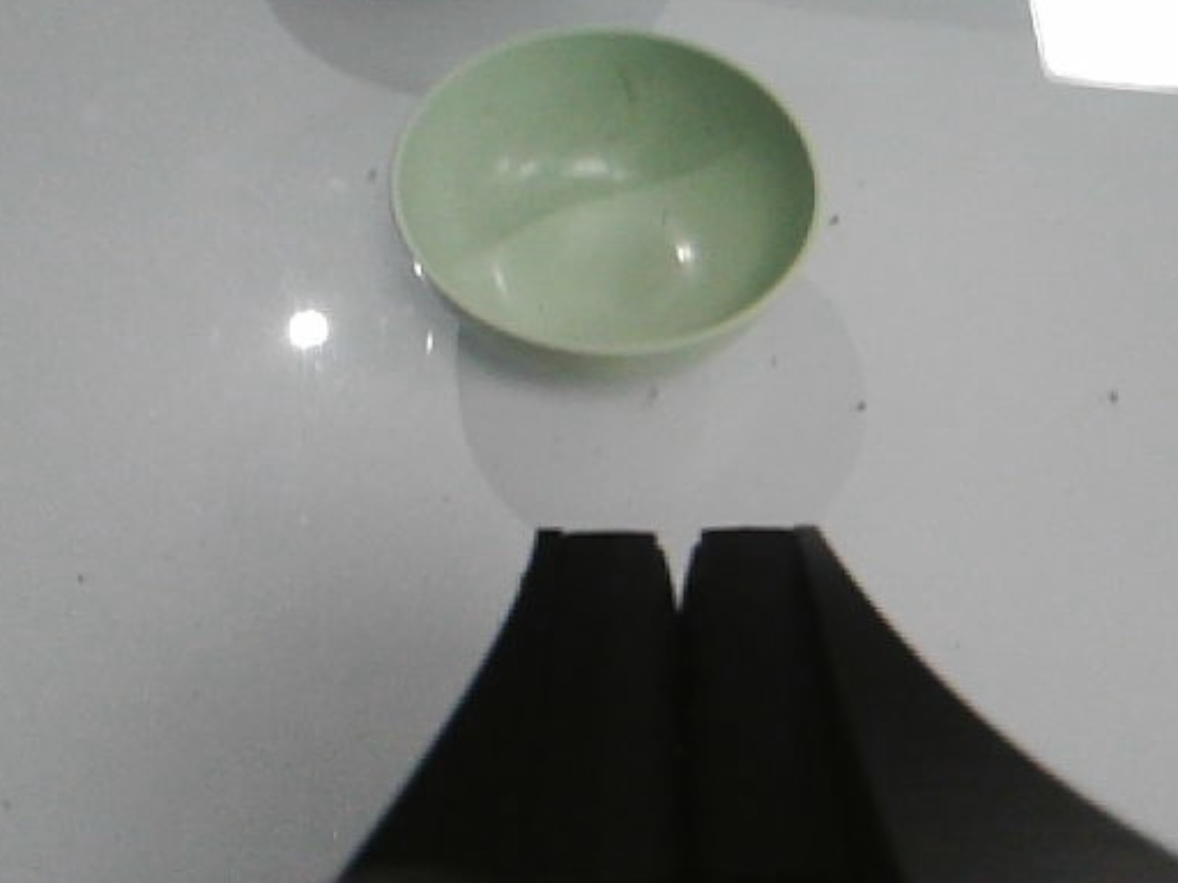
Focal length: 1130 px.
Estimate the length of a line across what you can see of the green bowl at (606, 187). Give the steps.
Physical span ≈ 13.3 cm
Edges: (392, 194), (815, 194)
Span in pixels = 815 − 392 = 423 px
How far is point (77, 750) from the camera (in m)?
0.306
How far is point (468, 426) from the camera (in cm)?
36.8
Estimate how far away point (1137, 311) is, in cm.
41.6
